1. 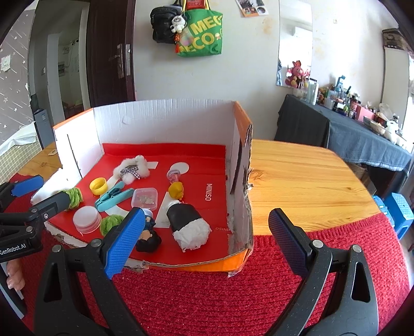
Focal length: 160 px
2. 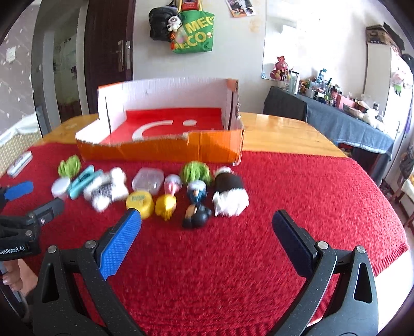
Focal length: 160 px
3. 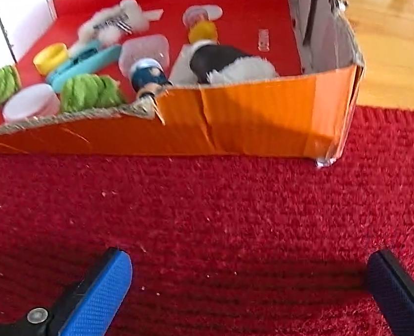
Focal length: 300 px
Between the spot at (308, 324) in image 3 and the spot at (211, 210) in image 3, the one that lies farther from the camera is the spot at (211, 210) in image 3.
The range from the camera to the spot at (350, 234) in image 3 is 11.4 cm.
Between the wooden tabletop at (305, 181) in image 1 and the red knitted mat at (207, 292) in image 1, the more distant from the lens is the wooden tabletop.
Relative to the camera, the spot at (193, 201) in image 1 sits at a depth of 20.4 cm.
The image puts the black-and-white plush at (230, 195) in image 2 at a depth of 15.3 cm.
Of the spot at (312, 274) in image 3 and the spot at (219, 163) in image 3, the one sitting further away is the spot at (219, 163) in image 3.
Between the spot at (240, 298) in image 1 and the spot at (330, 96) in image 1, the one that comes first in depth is the spot at (240, 298) in image 1.
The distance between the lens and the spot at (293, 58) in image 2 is 103.5 cm.
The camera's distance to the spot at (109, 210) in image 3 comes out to 13.5 cm.
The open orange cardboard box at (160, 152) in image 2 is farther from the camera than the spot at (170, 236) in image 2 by 7.9 cm.
